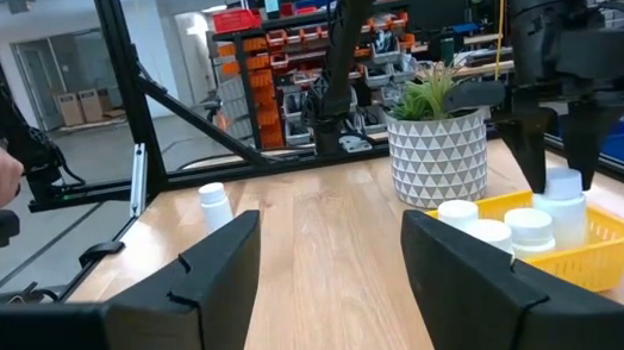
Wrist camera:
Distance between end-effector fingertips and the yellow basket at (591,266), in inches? 12.4 in.
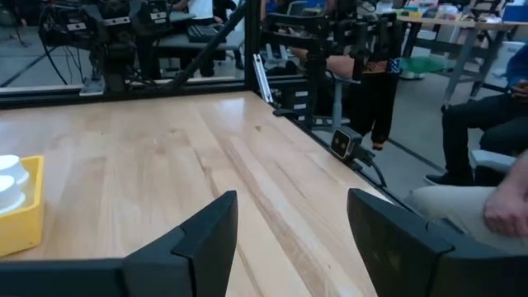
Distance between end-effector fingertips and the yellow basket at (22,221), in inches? 11.4 in.
